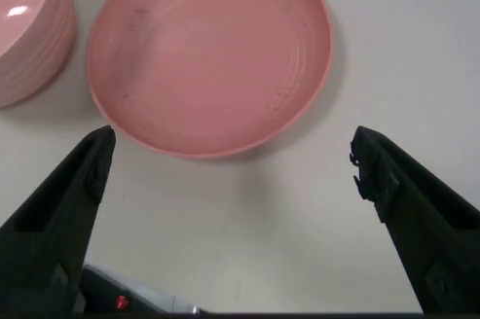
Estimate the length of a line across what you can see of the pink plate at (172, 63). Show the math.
Physical size ≈ 16.0 cm
Edge pixels: (88, 63), (328, 63)
Apparent size = 328 - 88 = 240 px
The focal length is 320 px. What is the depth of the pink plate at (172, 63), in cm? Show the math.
Distance from the camera = focal length * physical size / apparent size = 320 * 16.0 / 240 = 21.3 cm
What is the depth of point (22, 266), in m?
0.065
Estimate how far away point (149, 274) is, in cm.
18.6
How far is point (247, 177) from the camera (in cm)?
19.4
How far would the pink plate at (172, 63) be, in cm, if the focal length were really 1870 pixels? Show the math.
Distance from the camera = focal length * physical size / apparent size = 1870 * 16.0 / 240 = 124.7 cm
